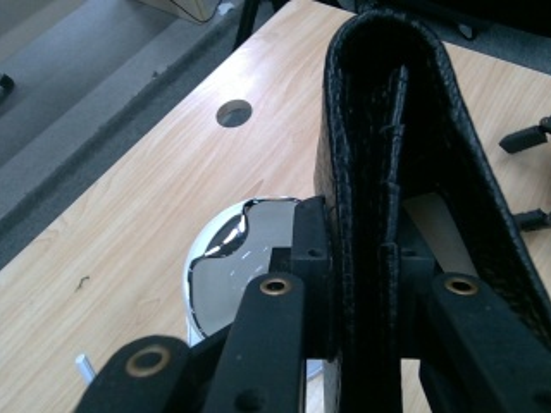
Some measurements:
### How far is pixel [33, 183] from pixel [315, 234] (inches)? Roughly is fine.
58

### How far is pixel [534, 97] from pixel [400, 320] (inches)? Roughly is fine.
19

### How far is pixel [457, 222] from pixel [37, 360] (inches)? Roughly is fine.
17

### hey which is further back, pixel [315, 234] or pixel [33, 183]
pixel [33, 183]

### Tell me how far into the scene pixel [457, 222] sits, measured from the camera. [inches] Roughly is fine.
4

